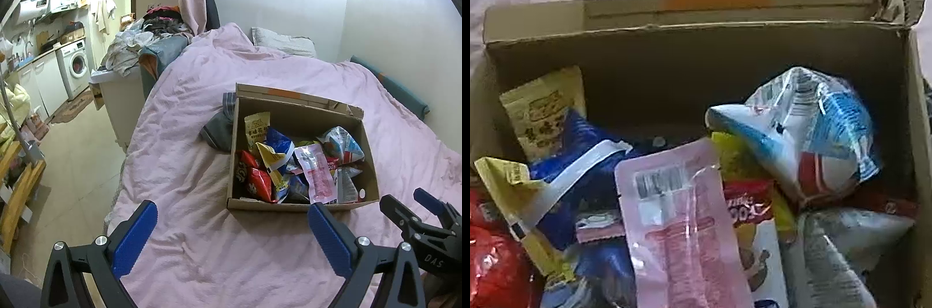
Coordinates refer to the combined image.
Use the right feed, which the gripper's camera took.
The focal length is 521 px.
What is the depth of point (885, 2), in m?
0.414
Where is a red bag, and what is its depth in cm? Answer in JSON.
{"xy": [492, 262], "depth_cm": 25.7}
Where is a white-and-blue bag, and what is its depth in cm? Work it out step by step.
Position in the image: (812, 130)
Endpoints: (770, 81), (829, 201)
Size in the image = √((829 - 770)² + (201 - 81)²) = 134 px
Actual size ≈ 7.4 cm
Depth = focal length × actual size / size in the image = 521 × 7.4 / 134 = 28.8 cm
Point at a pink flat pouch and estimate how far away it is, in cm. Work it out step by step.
Position in the image: (682, 249)
Endpoints: (631, 257), (735, 232)
Size in the image = √((735 - 631)² + (257 - 232)²) = 107 px
Actual size ≈ 5.6 cm
Depth = focal length × actual size / size in the image = 521 × 5.6 / 107 = 27.3 cm
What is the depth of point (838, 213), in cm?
27.2
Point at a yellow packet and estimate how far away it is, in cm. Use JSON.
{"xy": [547, 110], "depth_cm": 34.2}
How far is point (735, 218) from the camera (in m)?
0.272
